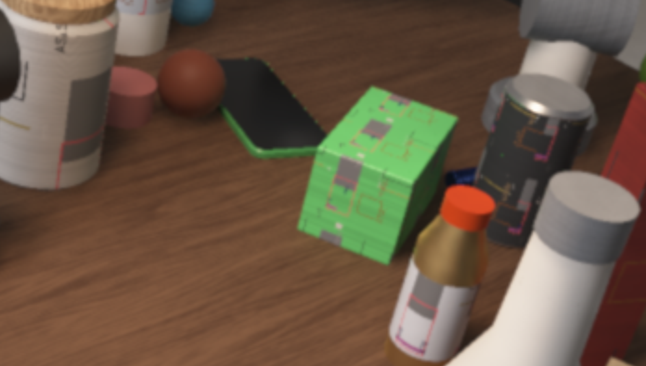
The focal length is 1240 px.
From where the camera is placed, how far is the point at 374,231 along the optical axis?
35.21 inches

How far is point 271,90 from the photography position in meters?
1.084

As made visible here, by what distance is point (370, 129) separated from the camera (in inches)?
36.25

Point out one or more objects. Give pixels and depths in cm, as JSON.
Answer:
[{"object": "cylinder", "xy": [130, 99], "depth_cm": 97.5}, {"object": "can", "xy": [529, 151], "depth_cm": 91.3}]

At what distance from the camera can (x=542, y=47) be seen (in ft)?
3.529

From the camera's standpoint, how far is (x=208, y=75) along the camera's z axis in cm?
99.5

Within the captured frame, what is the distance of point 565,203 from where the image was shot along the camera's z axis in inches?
15.99
